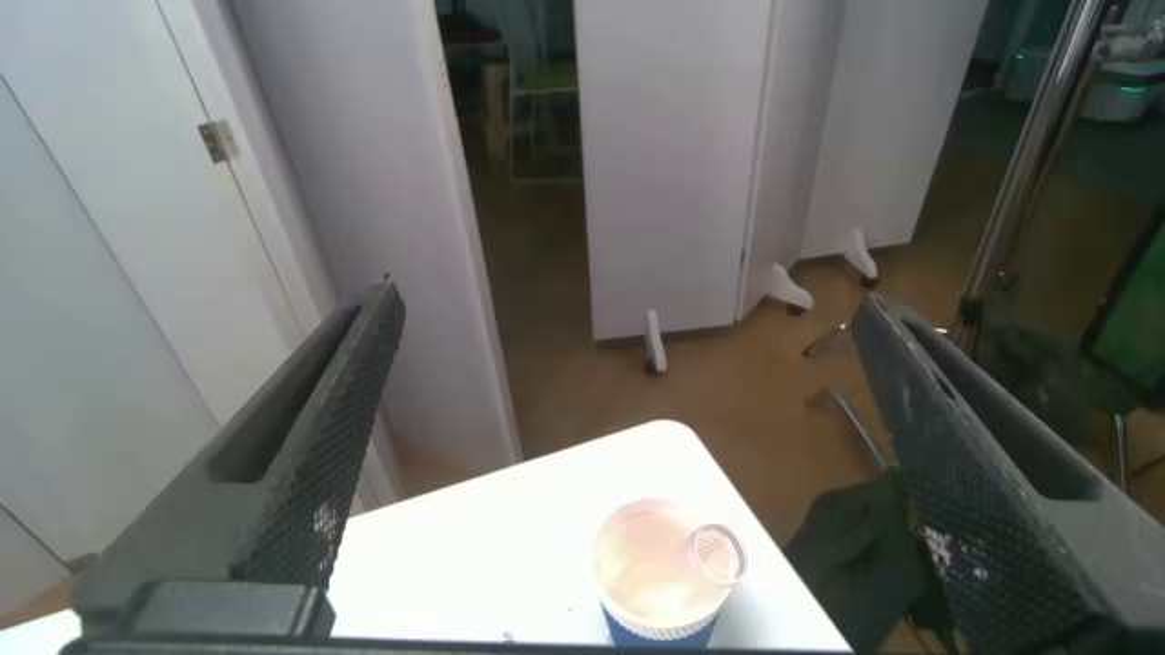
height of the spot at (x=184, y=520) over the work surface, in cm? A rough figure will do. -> Approximately 32 cm
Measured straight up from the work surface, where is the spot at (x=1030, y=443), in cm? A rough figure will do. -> Approximately 31 cm
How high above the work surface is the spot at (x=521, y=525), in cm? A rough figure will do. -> Approximately 0 cm
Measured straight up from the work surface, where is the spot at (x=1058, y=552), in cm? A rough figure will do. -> Approximately 31 cm
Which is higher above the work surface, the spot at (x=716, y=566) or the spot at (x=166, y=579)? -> The spot at (x=166, y=579)
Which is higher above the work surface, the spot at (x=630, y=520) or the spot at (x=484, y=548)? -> The spot at (x=630, y=520)
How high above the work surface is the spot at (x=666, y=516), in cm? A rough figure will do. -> Approximately 9 cm
